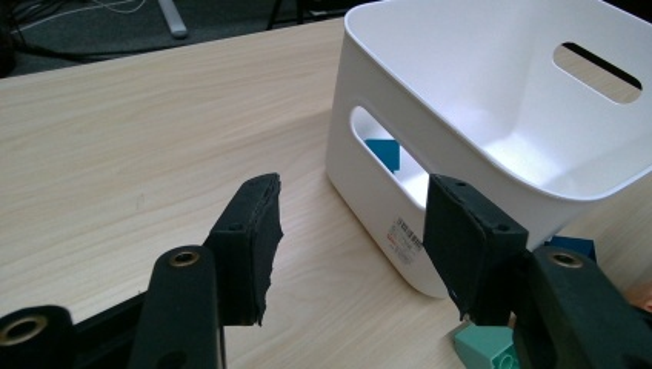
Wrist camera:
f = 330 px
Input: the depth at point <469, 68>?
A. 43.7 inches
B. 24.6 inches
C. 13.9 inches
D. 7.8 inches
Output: C
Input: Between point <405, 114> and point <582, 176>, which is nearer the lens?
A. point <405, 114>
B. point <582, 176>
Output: A
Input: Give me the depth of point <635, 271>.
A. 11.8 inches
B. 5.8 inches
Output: A
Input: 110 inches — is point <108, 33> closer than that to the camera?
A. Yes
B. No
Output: A
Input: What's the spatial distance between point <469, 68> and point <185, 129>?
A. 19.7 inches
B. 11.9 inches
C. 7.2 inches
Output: B
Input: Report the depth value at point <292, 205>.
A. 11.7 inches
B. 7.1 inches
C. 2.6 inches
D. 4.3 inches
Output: A
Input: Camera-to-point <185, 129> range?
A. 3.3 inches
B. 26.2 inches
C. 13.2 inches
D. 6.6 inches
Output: C
